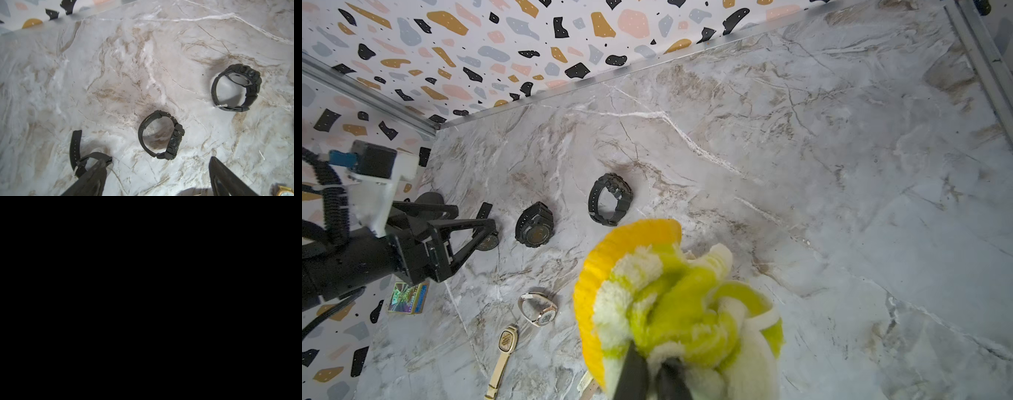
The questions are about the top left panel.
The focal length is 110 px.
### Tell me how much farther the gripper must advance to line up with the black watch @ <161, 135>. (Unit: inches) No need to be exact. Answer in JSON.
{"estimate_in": 4}

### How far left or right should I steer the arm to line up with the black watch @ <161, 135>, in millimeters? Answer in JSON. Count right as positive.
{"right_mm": 12}

